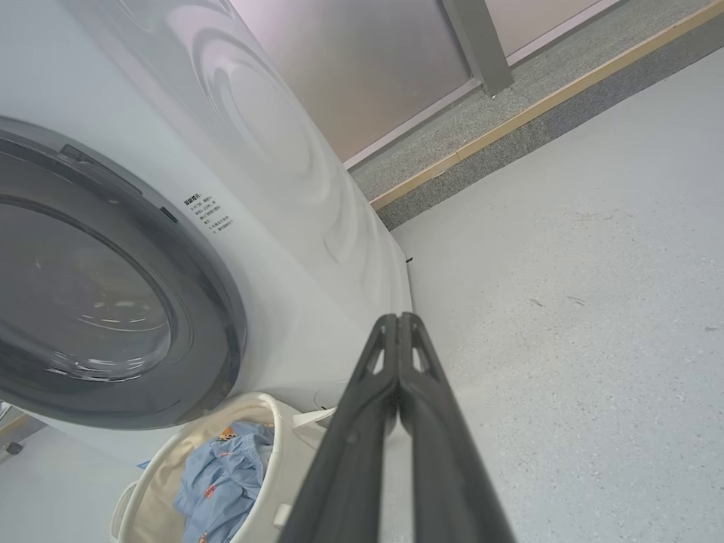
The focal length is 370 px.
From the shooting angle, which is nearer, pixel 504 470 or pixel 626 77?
pixel 504 470

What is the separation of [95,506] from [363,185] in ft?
3.934

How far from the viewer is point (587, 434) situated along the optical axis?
1.516 ft

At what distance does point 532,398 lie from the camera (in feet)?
1.772

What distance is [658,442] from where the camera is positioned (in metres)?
0.408

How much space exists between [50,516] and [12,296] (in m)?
1.035

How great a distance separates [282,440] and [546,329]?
45.2cm

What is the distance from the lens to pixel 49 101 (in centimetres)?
36.5

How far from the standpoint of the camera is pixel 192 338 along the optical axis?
52.9 cm

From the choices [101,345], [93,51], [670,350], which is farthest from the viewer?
[101,345]

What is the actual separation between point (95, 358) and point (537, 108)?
3.711ft

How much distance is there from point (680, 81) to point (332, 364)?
111.8cm

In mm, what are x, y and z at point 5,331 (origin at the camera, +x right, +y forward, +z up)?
(-530, 579, -89)

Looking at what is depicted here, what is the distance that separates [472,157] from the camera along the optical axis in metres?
1.042

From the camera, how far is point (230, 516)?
1.642 ft

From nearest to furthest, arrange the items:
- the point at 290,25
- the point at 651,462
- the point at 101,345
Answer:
1. the point at 651,462
2. the point at 101,345
3. the point at 290,25

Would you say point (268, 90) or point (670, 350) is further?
point (268, 90)

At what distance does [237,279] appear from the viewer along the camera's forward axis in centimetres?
48.7

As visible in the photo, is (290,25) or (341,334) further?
(290,25)

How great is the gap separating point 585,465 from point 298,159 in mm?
607

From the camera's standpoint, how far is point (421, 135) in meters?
1.218

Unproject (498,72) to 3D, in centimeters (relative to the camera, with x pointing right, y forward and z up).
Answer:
(42.4, 110.6, 62.4)

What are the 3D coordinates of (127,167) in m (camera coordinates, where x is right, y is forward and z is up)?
(-0.245, 0.404, 0.109)
